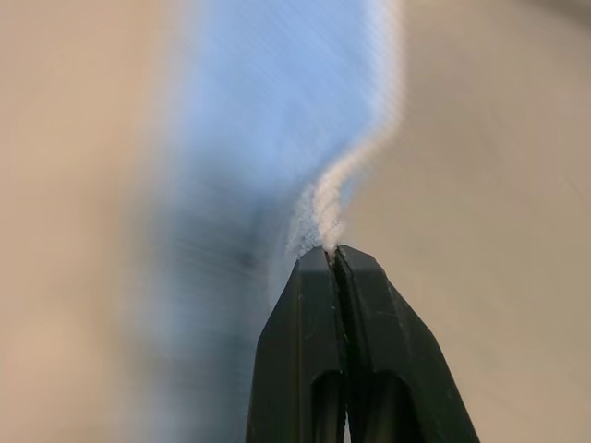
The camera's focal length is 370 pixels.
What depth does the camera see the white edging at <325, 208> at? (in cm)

Roughly 10.5cm.

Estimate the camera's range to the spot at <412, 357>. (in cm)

Roughly 6.1cm.

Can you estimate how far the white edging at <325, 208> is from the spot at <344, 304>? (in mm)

Roughly 38mm.

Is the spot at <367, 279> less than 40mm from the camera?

No.

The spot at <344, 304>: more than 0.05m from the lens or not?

Yes.

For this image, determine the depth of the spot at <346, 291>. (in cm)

Roughly 7.4cm.

